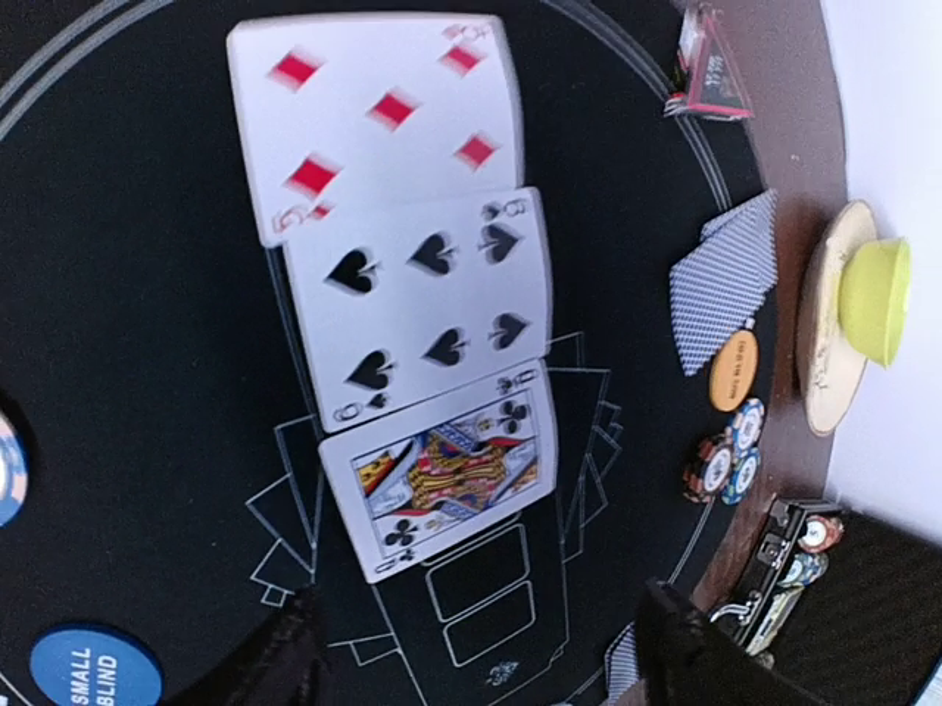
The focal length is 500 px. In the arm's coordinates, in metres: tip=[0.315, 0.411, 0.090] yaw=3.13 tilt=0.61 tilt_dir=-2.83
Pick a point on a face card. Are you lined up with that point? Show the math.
Face card: pixel (423, 477)
Where the gripper would land if lowered vertically: (359, 479)
Gap right in the picture ≈ 0.022 m
Gap up in the picture ≈ -0.005 m
Picture right, in the arm's axes = (cos(yaw), sin(yaw)) = (cos(3.13), sin(3.13)) = (-1.000, 0.012)
Picture up, in the arm's axes = (-sin(yaw), cos(yaw)) = (-0.012, -1.000)
Move = gap right × picture right + gap up × picture up = 0.022 × (-1.000, 0.012) + (-0.005) × (-0.012, -1.000) = (-0.022, 0.005) m
Target = tip + move = (0.315, 0.411) + (-0.022, 0.005) = (0.293, 0.416) m
Distance to move = √((-0.022)² + 0.005²) = 0.023 m
Lined up (within 0.02 m)? 0.023 ≥ 0.02, so no
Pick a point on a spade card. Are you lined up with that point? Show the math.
Spade card: pixel (423, 297)
Where the gripper would land if lowered vertically: (359, 479)
Gap right in the picture ≈ 0.024 m
Gap up in the picture ≈ 0.055 m
Picture right, in the arm's axes = (cos(yaw), sin(yaw)) = (cos(3.13), sin(3.13)) = (-1.000, 0.012)
Picture up, in the arm's axes = (-sin(yaw), cos(yaw)) = (-0.012, -1.000)
Move = gap right × picture right + gap up × picture up = 0.024 × (-1.000, 0.012) + 0.055 × (-0.012, -1.000) = (-0.025, -0.055) m
Target = tip + move = (0.315, 0.411) + (-0.025, -0.055) = (0.290, 0.356) m
Distance to move = √((-0.025)² + (-0.055)²) = 0.060 m
Lined up (within 0.02 m)? 0.060 ≥ 0.02, so no
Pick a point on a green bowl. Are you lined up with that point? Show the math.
Green bowl: pixel (875, 278)
Where the gripper would land if lowered vertically: (359, 479)
Gap right in the picture ≈ 0.382 m
Gap up in the picture ≈ 0.051 m
Picture right, in the arm's axes = (cos(yaw), sin(yaw)) = (cos(3.13), sin(3.13)) = (-1.000, 0.012)
Picture up, in the arm's axes = (-sin(yaw), cos(yaw)) = (-0.012, -1.000)
Move = gap right × picture right + gap up × picture up = 0.382 × (-1.000, 0.012) + 0.051 × (-0.012, -1.000) = (-0.383, -0.046) m
Target = tip + move = (0.315, 0.411) + (-0.383, -0.046) = (-0.068, 0.365) m
Distance to move = √((-0.383)² + (-0.046)²) = 0.386 m
Lined up (within 0.02 m)? 0.386 ≥ 0.02, so no
